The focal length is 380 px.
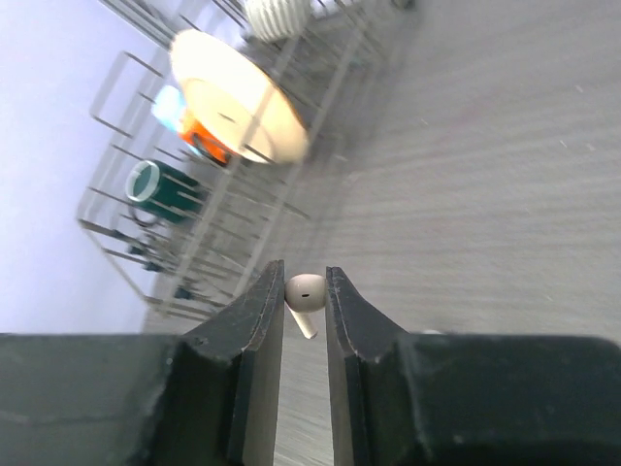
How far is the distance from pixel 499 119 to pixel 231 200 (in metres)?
0.392

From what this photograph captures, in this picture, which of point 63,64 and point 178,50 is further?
point 63,64

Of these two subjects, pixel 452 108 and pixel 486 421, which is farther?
pixel 452 108

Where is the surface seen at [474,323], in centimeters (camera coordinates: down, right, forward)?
(8.3, 14.9, 34.6)

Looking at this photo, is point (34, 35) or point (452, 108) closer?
point (452, 108)

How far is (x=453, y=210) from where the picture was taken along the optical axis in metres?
0.393

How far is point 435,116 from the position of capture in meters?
0.443

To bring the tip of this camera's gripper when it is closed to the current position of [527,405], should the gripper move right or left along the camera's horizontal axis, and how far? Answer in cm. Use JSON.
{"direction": "right", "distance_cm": 2.0}

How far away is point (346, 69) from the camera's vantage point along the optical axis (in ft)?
1.844

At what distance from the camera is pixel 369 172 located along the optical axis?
0.480 m

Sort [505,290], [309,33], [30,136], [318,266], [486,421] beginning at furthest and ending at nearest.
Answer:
[30,136]
[309,33]
[318,266]
[505,290]
[486,421]

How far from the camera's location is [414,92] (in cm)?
47.4

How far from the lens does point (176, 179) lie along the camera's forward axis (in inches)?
24.08

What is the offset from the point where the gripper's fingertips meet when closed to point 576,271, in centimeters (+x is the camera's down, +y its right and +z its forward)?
(1.4, 22.1, 16.0)

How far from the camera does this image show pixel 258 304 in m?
0.101

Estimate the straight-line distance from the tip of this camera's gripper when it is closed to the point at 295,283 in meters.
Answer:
0.004

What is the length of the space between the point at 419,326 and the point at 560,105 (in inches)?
9.90

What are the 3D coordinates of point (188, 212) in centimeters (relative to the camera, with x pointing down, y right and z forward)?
(-3.4, -20.5, 63.3)

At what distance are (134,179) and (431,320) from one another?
1.672ft

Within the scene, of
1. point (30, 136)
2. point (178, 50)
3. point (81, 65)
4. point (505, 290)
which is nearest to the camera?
point (505, 290)

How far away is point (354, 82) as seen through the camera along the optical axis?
1.789ft

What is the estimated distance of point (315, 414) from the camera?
419 millimetres

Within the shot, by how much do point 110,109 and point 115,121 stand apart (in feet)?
0.082

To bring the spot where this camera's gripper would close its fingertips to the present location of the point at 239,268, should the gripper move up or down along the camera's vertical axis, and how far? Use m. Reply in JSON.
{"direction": "down", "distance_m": 0.034}

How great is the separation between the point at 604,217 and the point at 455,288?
0.442 feet

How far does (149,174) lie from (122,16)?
390 mm

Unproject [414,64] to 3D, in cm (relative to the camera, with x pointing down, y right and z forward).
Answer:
(-21.7, 13.3, 48.7)
